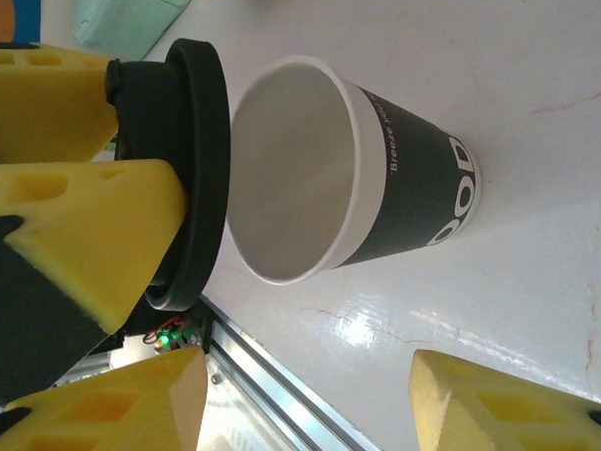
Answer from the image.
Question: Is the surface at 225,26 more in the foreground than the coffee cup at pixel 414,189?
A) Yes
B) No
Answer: B) No

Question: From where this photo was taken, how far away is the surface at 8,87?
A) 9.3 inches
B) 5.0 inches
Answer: B) 5.0 inches

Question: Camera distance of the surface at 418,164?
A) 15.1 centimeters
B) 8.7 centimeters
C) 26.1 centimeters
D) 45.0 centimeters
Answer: A) 15.1 centimeters

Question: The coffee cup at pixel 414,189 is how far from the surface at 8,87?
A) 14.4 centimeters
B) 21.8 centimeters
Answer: A) 14.4 centimeters

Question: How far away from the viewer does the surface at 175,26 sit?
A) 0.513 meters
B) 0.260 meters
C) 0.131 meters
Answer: A) 0.513 meters

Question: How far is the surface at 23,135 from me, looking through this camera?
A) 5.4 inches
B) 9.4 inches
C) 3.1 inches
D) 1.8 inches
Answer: A) 5.4 inches

